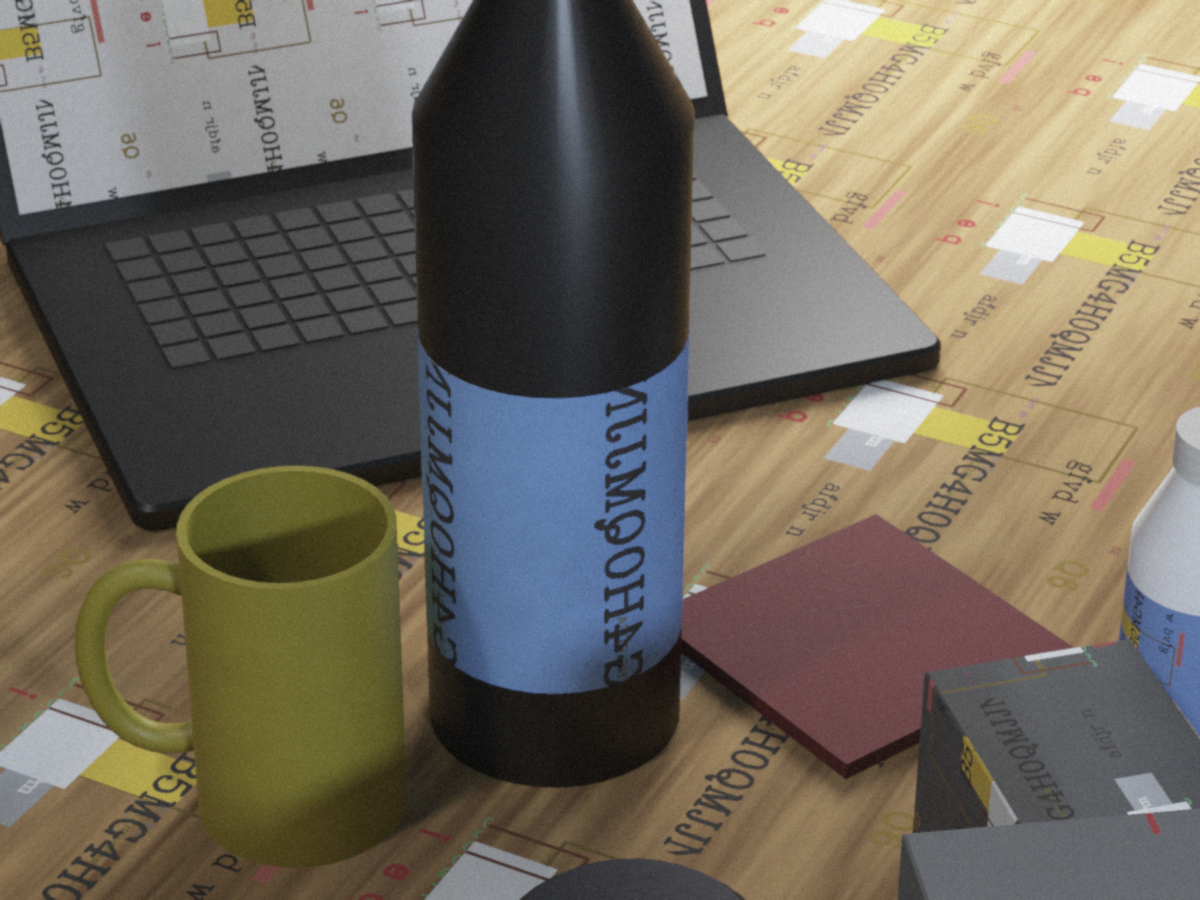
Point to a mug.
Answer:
(277, 663)

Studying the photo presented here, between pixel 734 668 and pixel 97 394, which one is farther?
pixel 97 394

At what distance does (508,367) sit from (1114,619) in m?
0.290

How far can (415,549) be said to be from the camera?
1.180 meters

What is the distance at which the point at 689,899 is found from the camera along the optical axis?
2.774ft

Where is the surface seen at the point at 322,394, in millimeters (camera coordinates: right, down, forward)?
(-111, -22, 1251)

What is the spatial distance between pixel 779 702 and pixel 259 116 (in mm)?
440

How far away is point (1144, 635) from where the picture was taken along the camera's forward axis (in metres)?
1.023

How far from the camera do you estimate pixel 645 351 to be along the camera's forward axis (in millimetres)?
980

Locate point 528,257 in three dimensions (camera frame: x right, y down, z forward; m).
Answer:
(-0.022, -0.058, 0.950)

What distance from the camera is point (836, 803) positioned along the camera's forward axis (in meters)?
1.054

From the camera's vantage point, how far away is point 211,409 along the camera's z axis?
124.1cm

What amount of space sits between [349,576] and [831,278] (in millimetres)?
418

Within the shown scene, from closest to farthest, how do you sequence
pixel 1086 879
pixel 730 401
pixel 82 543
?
pixel 1086 879 < pixel 82 543 < pixel 730 401

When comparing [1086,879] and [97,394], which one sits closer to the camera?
[1086,879]

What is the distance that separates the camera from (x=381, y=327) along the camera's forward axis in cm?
129.4

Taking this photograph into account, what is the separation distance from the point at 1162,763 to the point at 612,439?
19.8 cm

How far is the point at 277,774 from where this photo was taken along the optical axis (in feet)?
3.293
